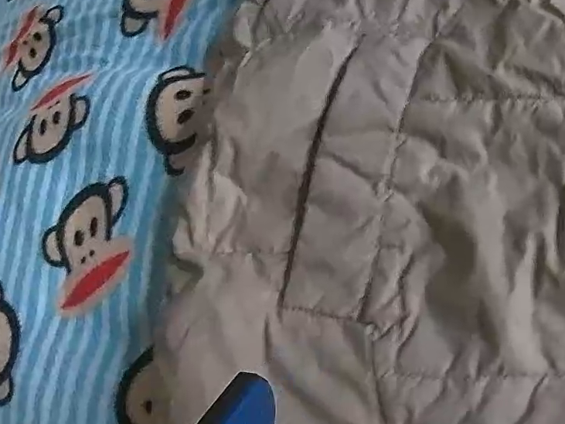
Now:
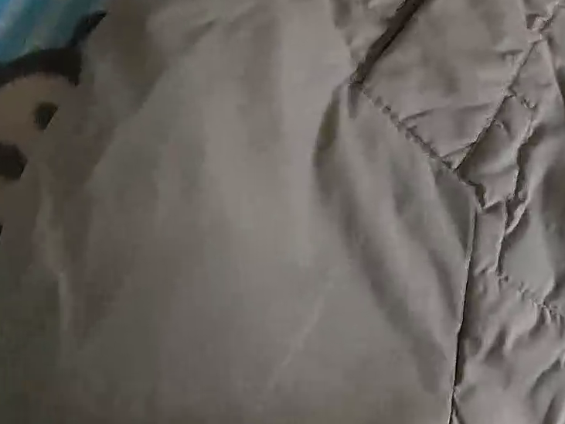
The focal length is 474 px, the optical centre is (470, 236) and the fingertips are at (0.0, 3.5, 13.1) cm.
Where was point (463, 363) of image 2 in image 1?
out of view
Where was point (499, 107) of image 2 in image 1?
[373, 263]
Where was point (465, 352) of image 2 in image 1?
out of view
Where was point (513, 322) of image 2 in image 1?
[416, 400]
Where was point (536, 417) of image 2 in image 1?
out of view
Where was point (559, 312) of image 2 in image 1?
[460, 377]
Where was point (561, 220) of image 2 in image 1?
[443, 313]
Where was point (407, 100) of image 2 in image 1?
[310, 295]
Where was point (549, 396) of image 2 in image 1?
out of view
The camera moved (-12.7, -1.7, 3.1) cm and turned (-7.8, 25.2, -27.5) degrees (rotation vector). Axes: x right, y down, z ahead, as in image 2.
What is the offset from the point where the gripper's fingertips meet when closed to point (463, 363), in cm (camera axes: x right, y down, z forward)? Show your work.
In image 1: out of view, so can't triangulate
Depth ≈ 11.5 cm
Right of the camera = (x − centre x) × depth ÷ focal length = (463 − 470) × 11.5 ÷ 474 = -0.2 cm
Down from the camera = (y − centre y) × depth ÷ focal length = (363 − 236) × 11.5 ÷ 474 = 3.1 cm
From the fingertips = (right, down, depth) − fingertips = (-0.2, 3.1, 11.5) − (0.0, 3.5, 13.1) = (-0.2, -0.4, -1.6) cm
If I closed now, would that point be between the fingertips? yes
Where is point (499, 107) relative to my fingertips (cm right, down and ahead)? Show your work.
In image 1: (373, 263)
Lens distortion: small
With the camera's turn undone = (373, 263) rotated by (7.8, -25.2, 27.5) degrees = (138, 82)
Shift in x = 138 − 499 = -361 px
Pixels from centre = 138 − 470 = -332 px
Depth = (focal length × move right − pixels from centre × move ahead) ÷ shift = (474 × (-12.7) − (-332) × 3.1) ÷ (-361) = (-6019.8 − (-1029.2)) ÷ (-361) = -4990.6 ÷ (-361) = 13.8 cm
Right of the camera = (x − centre x) × depth ÷ focal length = (499 − 470) × 13.8 ÷ 474 = 0.8 cm
Down from the camera = (y − centre y) × depth ÷ focal length = (107 − 236) × 13.8 ÷ 474 = -3.8 cm
From the fingertips = (right, down, depth) − fingertips = (0.8, -3.8, 13.8) − (0.0, 3.5, 13.1) = (0.8, -7.3, 0.7) cm
If I closed now, would that point be between the fingertips? no
